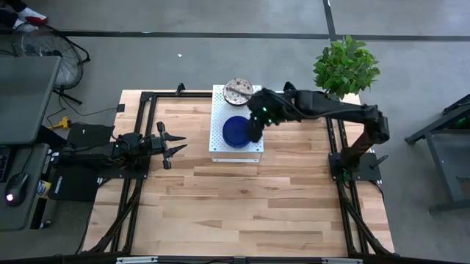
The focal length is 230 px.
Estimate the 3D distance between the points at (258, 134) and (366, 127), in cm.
30.6
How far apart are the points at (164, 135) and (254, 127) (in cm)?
37.5
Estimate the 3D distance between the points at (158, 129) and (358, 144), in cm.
71.6
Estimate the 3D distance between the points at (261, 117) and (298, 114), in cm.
14.8
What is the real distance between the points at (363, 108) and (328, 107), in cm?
10.0
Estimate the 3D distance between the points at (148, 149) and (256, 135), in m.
0.412
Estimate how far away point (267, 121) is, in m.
0.725
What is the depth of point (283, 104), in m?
0.631
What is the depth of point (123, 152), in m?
0.830
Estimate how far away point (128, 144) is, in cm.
78.7
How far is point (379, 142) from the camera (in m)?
0.690
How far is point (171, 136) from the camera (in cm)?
89.3
